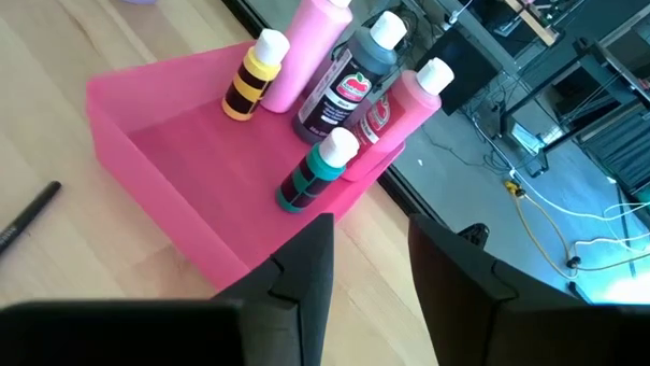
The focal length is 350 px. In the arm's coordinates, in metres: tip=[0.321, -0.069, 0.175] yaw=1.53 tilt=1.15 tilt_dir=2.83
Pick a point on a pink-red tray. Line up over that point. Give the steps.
Pink-red tray: at (201, 165)
Where the gripper would land: (210, 356)
Gap right in the picture ≈ -0.046 m
Gap up in the picture ≈ 0.151 m
Picture right, in the arm's axes = (cos(yaw), sin(yaw)) = (cos(1.53), sin(1.53)) = (0.041, 0.999)
Picture up, in the arm's axes = (-sin(yaw), cos(yaw)) = (-0.999, 0.041)
Move = gap right · picture right + gap up · picture up = -0.046 · (0.041, 0.999) + 0.151 · (-0.999, 0.041) = (-0.153, -0.040) m
Target = tip + move = (0.321, -0.069) + (-0.153, -0.040) = (0.168, -0.109) m
Length of the move = √((-0.153)² + (-0.040)²) = 0.158 m
Already lined up (within 0.02 m)? 0.158 ≥ 0.02, so no
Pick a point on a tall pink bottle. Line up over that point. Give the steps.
Tall pink bottle: at (323, 16)
Where the gripper would land: (210, 356)
Gap right in the picture ≈ 0.004 m
Gap up in the picture ≈ 0.254 m
Picture right, in the arm's axes = (cos(yaw), sin(yaw)) = (cos(1.53), sin(1.53)) = (0.041, 0.999)
Picture up, in the arm's axes = (-sin(yaw), cos(yaw)) = (-0.999, 0.041)
Move = gap right · picture right + gap up · picture up = 0.004 · (0.041, 0.999) + 0.254 · (-0.999, 0.041) = (-0.254, 0.014) m
Target = tip + move = (0.321, -0.069) + (-0.254, 0.014) = (0.067, -0.055) m
Length of the move = √((-0.254)² + 0.014²) = 0.254 m
Already lined up (within 0.02 m)? 0.254 ≥ 0.02, so no
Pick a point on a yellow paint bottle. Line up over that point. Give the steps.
Yellow paint bottle: at (261, 65)
Where the gripper would land: (210, 356)
Gap right in the picture ≈ -0.029 m, after correcting for the viewing angle (in raw pixels, the point is right of the landing spot)
Gap up in the picture ≈ 0.223 m
Picture right, in the arm's axes = (cos(yaw), sin(yaw)) = (cos(1.53), sin(1.53)) = (0.041, 0.999)
Picture up, in the arm's axes = (-sin(yaw), cos(yaw)) = (-0.999, 0.041)
Move = gap right · picture right + gap up · picture up = -0.029 · (0.041, 0.999) + 0.223 · (-0.999, 0.041) = (-0.224, -0.020) m
Target = tip + move = (0.321, -0.069) + (-0.224, -0.020) = (0.097, -0.089) m
Length of the move = √((-0.224)² + (-0.020)²) = 0.225 m
Already lined up (within 0.02 m)? 0.225 ≥ 0.02, so no
